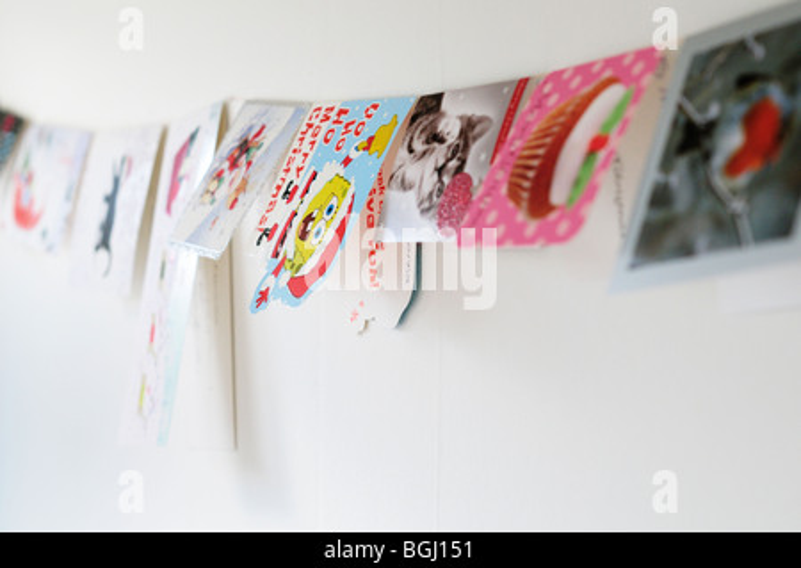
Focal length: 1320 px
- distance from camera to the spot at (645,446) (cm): 77
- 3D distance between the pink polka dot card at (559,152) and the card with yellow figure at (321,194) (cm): 19
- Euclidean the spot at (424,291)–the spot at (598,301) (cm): 14
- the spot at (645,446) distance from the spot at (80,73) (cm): 62
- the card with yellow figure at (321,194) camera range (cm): 86
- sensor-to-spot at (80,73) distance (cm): 114
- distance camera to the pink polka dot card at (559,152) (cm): 73
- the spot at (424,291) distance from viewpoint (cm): 88
